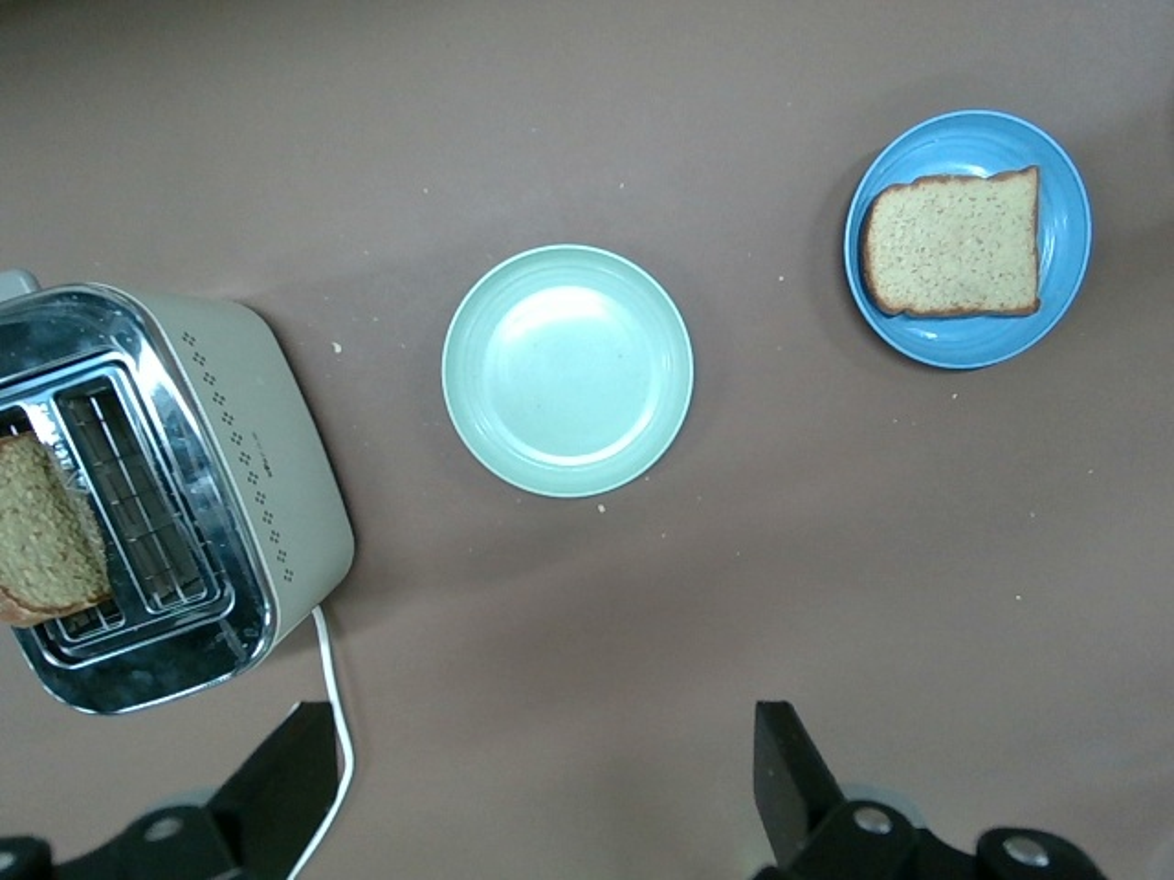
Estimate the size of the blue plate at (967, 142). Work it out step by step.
Real size ~ 20.0 cm
Opposite edges: (967, 110), (967, 367)
Size in pixels = 367 - 110 = 257 px
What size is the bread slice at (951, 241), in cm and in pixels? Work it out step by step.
Real size ~ 13.6 cm
Opposite edges: (862, 243), (1035, 241)
Size in pixels = sqrt((1035 - 862)**2 + (243 - 241)**2) = 173 px
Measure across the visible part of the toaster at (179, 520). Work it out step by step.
Real size ~ 24.3 cm
Opposite edges: (165, 295), (190, 694)
Size in pixels = sqrt((190 - 165)**2 + (694 - 295)**2) = 400 px
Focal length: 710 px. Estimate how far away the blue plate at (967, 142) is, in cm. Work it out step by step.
Depth = focal length * real size / size in pixels = 710 * 20.0 / 257 = 55.3 cm
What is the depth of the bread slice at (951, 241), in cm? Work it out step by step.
Depth = focal length * real size / size in pixels = 710 * 13.6 / 173 = 55.8 cm
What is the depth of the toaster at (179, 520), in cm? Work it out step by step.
Depth = focal length * real size / size in pixels = 710 * 24.3 / 400 = 43.1 cm
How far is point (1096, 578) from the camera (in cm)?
62.3
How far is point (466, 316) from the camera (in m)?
0.557
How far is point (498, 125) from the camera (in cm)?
55.6
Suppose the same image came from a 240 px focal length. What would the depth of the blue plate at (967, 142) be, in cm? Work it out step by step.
Depth = focal length * real size / size in pixels = 240 * 20.0 / 257 = 18.7 cm
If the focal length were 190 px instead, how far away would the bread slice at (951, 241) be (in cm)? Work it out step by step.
Depth = focal length * real size / size in pixels = 190 * 13.6 / 173 = 14.9 cm
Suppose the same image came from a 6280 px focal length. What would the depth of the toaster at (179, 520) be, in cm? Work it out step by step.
Depth = focal length * real size / size in pixels = 6280 * 24.3 / 400 = 381.5 cm
